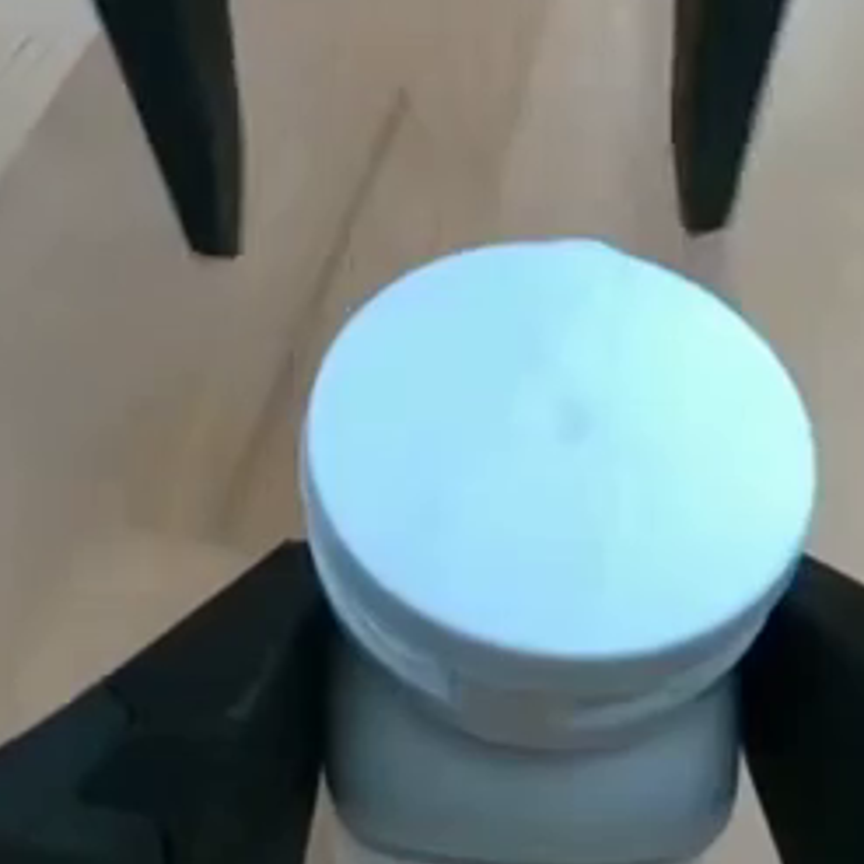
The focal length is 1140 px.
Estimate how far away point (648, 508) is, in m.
0.081
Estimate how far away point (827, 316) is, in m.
0.208
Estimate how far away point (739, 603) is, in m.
0.077
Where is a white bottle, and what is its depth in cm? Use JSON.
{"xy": [557, 421], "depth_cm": 8.5}
